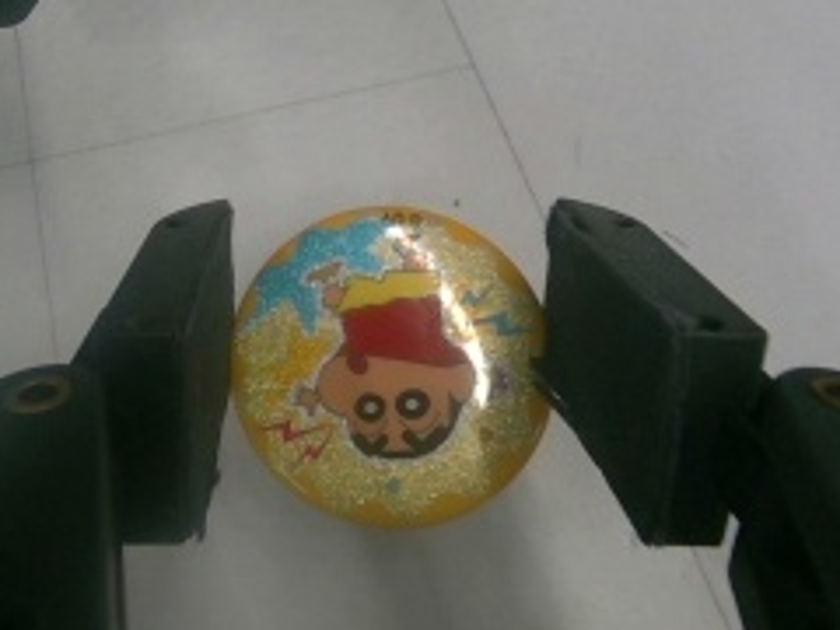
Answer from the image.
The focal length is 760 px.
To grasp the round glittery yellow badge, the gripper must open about 0.034 metres.
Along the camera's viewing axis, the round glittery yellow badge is 0.082 metres out.
